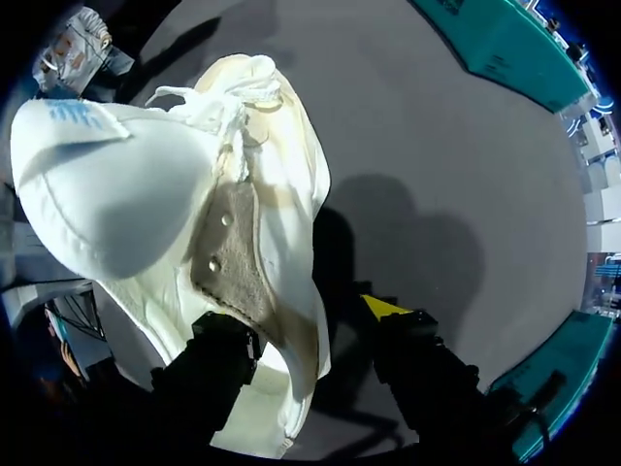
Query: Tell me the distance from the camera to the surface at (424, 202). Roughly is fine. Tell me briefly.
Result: 15cm.
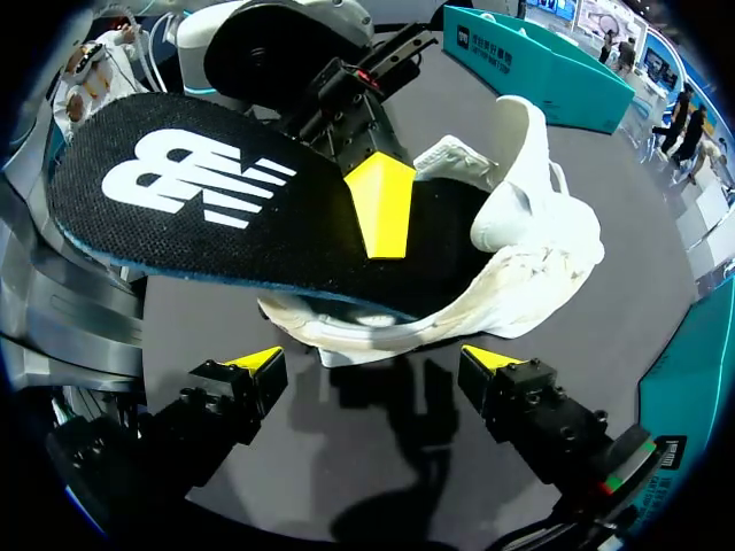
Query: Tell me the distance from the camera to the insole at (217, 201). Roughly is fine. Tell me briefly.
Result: 5cm.
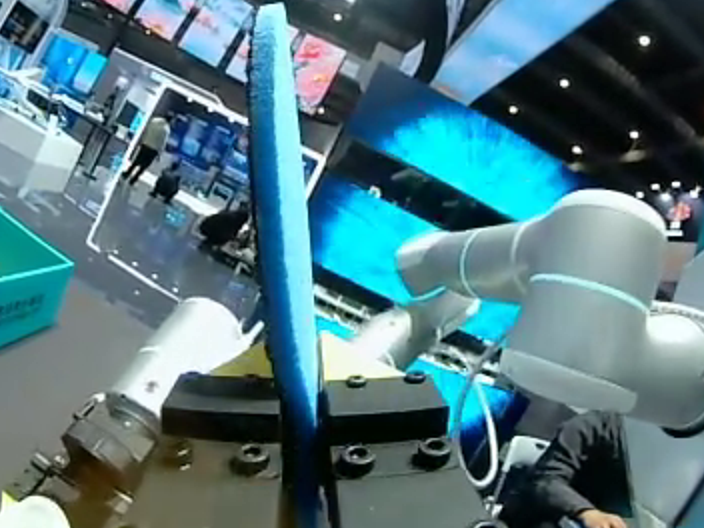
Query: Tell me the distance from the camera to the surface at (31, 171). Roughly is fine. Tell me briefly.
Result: 365cm.
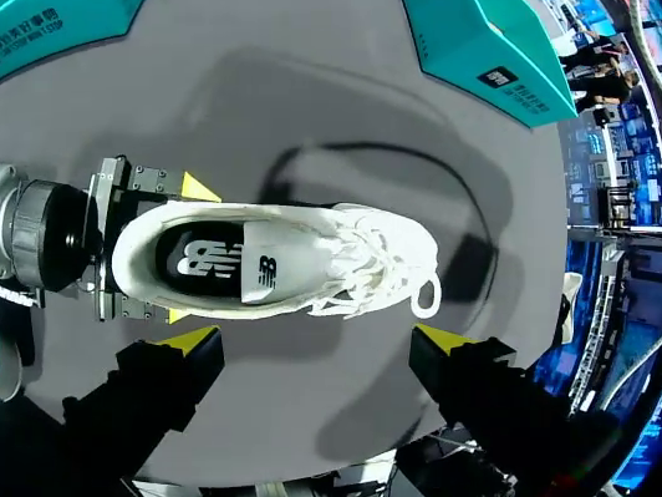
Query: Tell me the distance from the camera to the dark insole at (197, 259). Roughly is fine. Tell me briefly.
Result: 19cm.
